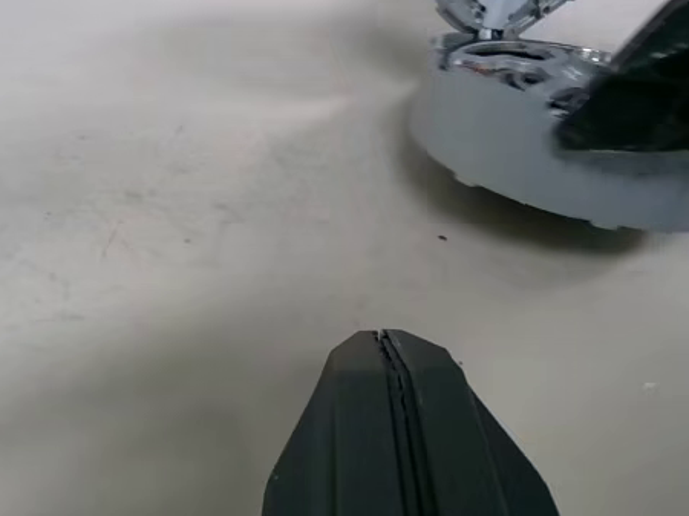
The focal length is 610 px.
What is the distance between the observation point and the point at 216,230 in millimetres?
163

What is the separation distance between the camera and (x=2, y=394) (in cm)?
12.2

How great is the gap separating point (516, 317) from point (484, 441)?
88 mm

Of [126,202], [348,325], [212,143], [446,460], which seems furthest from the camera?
[212,143]

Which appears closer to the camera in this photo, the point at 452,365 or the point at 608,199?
the point at 452,365

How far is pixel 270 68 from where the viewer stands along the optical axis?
0.723 feet

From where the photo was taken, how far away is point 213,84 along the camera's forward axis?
0.691 feet

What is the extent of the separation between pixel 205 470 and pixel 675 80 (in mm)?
122

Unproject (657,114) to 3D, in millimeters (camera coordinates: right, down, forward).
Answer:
(65, -30, 128)

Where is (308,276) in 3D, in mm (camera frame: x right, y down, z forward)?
(-9, 5, 154)

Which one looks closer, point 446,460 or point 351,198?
point 446,460

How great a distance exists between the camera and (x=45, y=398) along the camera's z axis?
0.402 ft

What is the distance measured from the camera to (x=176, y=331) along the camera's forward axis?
0.138m

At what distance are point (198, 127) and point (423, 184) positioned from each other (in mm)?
74

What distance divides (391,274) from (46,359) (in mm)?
84

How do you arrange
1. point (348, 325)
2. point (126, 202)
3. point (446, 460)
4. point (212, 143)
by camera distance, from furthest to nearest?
point (212, 143) > point (126, 202) > point (348, 325) > point (446, 460)

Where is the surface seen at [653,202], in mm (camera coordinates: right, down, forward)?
(76, -13, 150)

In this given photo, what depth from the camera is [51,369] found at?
0.418ft

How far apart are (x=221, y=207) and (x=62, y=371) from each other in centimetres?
6.3

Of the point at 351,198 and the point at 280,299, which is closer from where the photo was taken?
the point at 280,299

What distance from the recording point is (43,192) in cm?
16.9

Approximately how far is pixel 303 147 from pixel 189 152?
0.115ft

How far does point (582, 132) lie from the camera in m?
0.136
